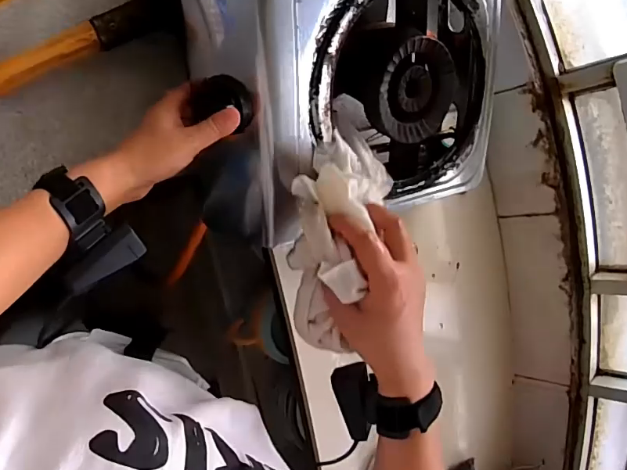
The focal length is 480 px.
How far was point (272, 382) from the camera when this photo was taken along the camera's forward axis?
0.751 meters

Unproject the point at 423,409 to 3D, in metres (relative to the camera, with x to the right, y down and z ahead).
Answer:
(0.095, 0.136, 0.362)

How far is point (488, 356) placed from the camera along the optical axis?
2.981 feet

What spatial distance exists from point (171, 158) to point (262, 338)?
0.377 meters

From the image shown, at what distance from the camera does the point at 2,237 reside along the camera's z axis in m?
0.292

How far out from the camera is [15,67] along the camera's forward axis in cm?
37.3

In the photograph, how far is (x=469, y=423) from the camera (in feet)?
3.251

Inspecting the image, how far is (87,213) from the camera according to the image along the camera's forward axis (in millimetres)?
327

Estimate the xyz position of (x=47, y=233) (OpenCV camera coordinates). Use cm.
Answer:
(-19.3, -0.1, 31.2)

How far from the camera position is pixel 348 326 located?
1.270 ft

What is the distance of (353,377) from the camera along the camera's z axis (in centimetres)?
40.7

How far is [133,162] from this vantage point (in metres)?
0.352

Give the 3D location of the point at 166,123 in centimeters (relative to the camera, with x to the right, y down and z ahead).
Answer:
(-12.0, -9.4, 37.9)

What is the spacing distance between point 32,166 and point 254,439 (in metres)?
0.335
